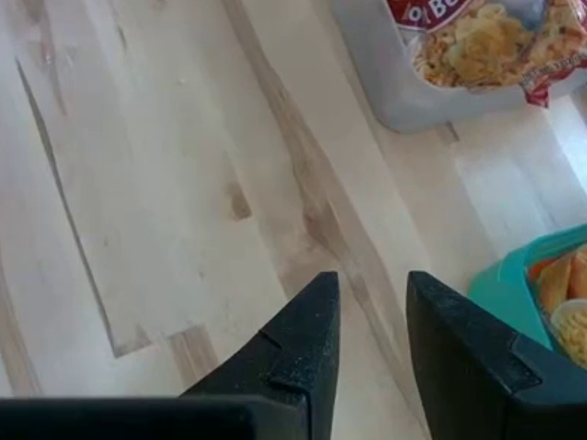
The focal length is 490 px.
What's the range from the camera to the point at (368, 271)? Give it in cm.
27.5
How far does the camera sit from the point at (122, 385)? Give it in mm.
238
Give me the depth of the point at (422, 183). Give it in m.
0.297
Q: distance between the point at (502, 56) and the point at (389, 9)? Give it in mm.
66
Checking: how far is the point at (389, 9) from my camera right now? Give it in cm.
24.8
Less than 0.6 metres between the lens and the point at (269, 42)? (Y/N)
Y
